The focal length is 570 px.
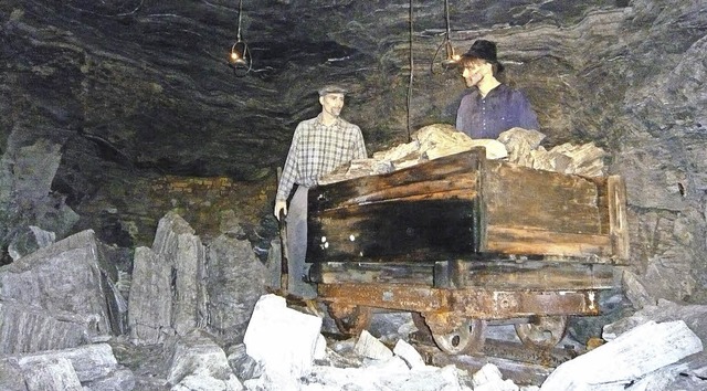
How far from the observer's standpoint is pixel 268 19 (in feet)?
23.6

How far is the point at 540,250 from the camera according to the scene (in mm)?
3770

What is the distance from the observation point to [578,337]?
521cm

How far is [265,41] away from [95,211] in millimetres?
3235

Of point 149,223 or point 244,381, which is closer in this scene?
point 244,381

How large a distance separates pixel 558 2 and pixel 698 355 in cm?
405

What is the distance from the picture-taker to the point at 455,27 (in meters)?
6.71

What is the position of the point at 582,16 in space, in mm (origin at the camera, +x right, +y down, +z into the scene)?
(2373, -1859, 5863)

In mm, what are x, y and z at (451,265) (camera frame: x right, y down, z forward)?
(633, 454, 3666)

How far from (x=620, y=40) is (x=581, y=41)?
46 centimetres

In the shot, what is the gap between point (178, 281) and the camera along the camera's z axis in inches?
231

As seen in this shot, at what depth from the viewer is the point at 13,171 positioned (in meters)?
6.89

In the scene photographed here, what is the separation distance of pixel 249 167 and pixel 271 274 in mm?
1974

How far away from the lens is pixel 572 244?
3.97m

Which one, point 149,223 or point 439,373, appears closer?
point 439,373

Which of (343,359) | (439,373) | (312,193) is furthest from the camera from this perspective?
(312,193)

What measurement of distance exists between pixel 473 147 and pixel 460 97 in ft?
11.6

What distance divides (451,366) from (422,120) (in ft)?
14.0

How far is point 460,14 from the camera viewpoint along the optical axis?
260 inches

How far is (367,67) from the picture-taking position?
7426 mm

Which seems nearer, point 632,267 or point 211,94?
point 632,267

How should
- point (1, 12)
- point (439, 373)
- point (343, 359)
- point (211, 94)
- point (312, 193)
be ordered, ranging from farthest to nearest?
point (211, 94)
point (1, 12)
point (312, 193)
point (343, 359)
point (439, 373)

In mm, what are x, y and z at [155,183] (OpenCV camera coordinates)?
(-2845, -166, 8125)
